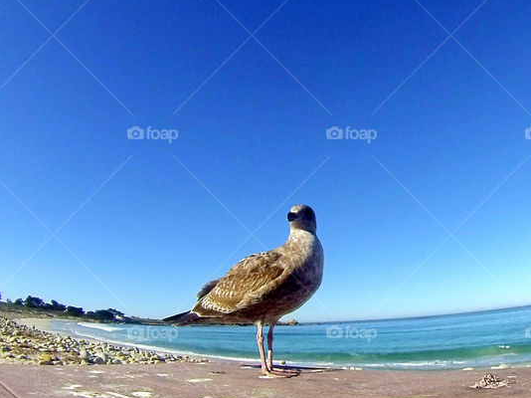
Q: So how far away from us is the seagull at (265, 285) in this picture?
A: About 48.4 in.
